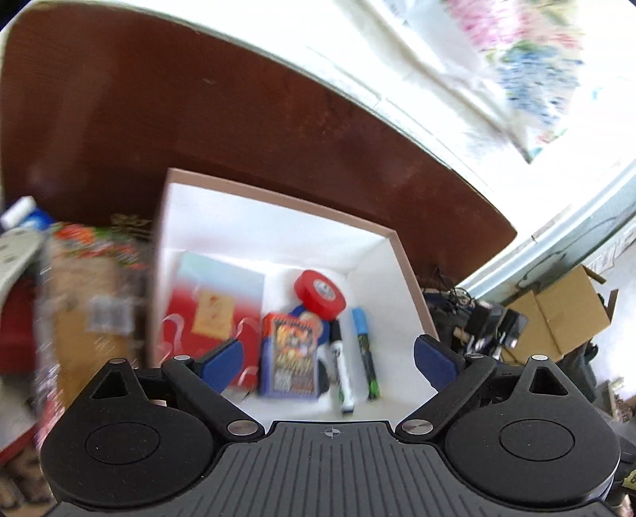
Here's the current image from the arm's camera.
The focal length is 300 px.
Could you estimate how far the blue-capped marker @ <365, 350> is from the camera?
Roughly 15.4 inches from the viewpoint.

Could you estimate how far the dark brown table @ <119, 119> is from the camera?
Roughly 7.0 inches from the viewpoint.

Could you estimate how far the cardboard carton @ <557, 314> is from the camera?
Roughly 40.7 inches from the viewpoint.

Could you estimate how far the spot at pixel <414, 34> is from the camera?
Roughly 7.6 inches from the viewpoint.

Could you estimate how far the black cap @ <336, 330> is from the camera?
Roughly 15.0 inches from the viewpoint.

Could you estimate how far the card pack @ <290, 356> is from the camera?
Roughly 11.8 inches from the viewpoint.

